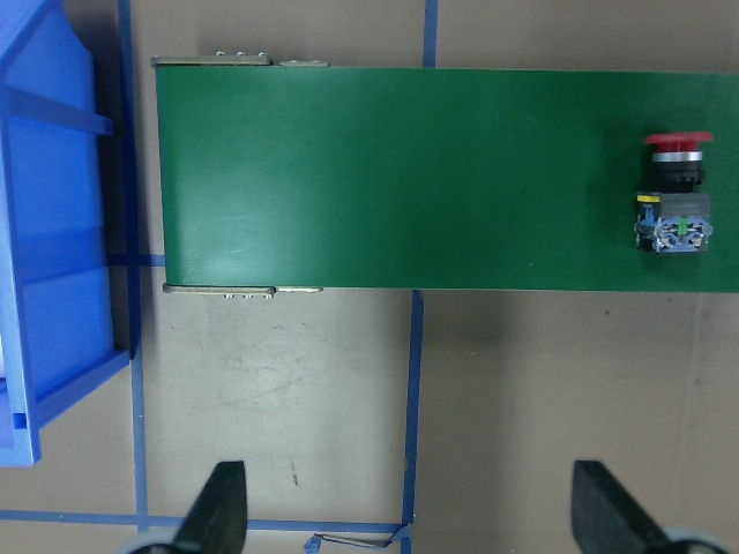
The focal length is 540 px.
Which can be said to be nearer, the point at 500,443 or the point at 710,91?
the point at 710,91

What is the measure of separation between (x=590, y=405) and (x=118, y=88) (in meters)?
0.47

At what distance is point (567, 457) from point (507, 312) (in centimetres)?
14.4

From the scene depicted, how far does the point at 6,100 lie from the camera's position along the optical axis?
30.1cm

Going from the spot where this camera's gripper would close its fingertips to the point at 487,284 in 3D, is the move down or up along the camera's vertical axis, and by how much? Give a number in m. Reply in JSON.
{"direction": "up", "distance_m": 0.054}

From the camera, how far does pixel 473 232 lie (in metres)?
0.38

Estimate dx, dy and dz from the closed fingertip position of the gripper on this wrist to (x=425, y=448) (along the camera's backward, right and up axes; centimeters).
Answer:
(-31.4, 3.4, -9.2)

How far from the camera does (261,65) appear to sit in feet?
1.17

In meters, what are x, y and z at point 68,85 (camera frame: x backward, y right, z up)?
(-0.379, -0.216, 0.137)

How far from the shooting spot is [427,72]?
358mm

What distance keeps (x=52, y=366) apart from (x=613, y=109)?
41.9 centimetres

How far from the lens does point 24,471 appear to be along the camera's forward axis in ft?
1.57

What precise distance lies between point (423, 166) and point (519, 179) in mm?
67

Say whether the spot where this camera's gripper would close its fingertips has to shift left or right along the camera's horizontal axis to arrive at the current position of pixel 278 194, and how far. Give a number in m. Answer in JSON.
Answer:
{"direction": "left", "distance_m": 0.077}

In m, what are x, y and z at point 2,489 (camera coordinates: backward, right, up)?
(-0.481, -0.334, -0.191)

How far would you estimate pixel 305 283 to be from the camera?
380 millimetres

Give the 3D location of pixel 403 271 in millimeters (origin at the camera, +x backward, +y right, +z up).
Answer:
(-378, 22, 5)

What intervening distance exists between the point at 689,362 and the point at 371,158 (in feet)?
1.08

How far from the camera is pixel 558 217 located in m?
0.37

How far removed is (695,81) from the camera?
359 millimetres

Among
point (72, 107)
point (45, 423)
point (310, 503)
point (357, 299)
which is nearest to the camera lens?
point (45, 423)

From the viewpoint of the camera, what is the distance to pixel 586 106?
1.188 feet

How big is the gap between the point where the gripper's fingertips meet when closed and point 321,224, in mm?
240

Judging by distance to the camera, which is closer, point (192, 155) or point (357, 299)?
point (192, 155)

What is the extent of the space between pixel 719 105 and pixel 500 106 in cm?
15.0

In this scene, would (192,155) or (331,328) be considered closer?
(192,155)

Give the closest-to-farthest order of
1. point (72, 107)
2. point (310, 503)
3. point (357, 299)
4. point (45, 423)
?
point (45, 423) → point (72, 107) → point (357, 299) → point (310, 503)
